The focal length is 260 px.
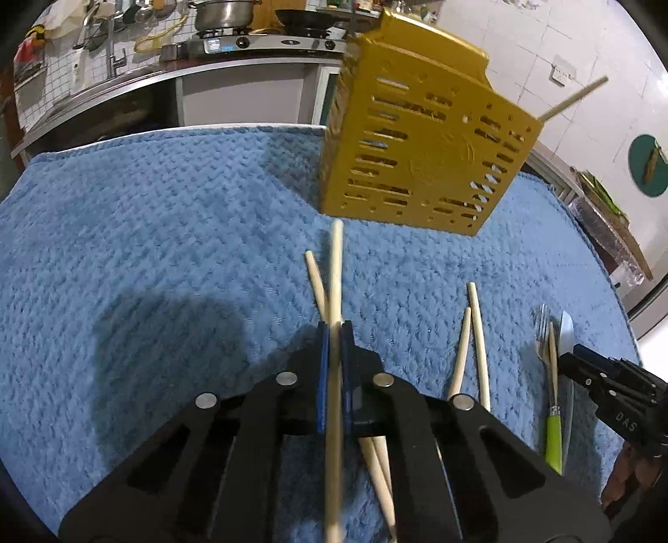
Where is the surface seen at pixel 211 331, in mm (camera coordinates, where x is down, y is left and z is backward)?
(34, 65, -122)

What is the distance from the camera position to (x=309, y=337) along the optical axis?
133mm

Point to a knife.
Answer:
(566, 333)

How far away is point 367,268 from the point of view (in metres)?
0.170

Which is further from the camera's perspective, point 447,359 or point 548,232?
point 548,232

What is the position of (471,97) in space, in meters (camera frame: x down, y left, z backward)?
(-0.106, -0.086, -0.119)

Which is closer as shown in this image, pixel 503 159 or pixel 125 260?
pixel 125 260

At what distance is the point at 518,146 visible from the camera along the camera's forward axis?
14.5 cm

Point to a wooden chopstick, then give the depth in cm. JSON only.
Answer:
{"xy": [335, 267], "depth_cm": 15.3}

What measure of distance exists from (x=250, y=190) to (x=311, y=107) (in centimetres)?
105.7

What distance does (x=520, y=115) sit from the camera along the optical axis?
123 mm

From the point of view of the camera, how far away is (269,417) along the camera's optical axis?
0.199ft

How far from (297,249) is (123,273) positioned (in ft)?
0.397

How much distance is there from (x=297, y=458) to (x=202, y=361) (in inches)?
2.59

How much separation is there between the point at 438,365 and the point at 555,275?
22.6 centimetres

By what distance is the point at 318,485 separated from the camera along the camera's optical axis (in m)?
0.086

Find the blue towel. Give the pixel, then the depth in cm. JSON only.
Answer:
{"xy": [167, 235], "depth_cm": 15.2}

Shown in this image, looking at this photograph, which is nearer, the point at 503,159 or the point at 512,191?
the point at 503,159

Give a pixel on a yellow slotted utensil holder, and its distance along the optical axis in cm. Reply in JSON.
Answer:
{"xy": [421, 141], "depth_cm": 14.8}

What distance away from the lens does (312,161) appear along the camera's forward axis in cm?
23.9

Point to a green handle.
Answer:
[550,368]

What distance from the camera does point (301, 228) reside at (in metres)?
0.180
